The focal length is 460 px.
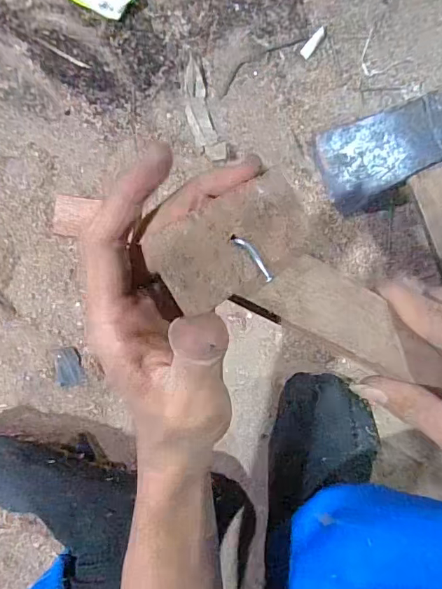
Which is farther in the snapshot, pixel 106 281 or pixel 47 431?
pixel 47 431

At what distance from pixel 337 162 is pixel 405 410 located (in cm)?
27.6

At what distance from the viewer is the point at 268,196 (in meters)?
0.196

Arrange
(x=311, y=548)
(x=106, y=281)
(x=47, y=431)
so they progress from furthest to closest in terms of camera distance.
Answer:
(x=47, y=431)
(x=311, y=548)
(x=106, y=281)

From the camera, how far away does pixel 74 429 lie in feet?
1.447

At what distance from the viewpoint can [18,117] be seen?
44.1 centimetres

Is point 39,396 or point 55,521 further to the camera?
point 39,396

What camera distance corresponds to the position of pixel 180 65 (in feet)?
1.461

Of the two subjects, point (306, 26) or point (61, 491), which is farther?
point (306, 26)

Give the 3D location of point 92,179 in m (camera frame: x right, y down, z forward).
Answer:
(-0.124, -0.109, 0.445)

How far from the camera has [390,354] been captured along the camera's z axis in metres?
0.234

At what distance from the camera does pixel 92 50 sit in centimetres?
44.3

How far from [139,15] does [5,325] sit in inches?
12.52

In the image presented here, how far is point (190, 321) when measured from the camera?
0.166 meters

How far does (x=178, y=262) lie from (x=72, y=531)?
1.001ft

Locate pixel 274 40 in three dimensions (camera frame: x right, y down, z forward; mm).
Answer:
(49, -237, 450)

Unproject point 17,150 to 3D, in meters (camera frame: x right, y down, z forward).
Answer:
(-0.195, -0.136, 0.441)

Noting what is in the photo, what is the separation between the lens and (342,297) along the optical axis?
8.79 inches

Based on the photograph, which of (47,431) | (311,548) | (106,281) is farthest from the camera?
(47,431)

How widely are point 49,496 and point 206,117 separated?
0.371m

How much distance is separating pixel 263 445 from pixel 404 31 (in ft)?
1.377

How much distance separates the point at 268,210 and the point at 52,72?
0.351 metres

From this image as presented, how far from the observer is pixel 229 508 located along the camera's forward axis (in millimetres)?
442
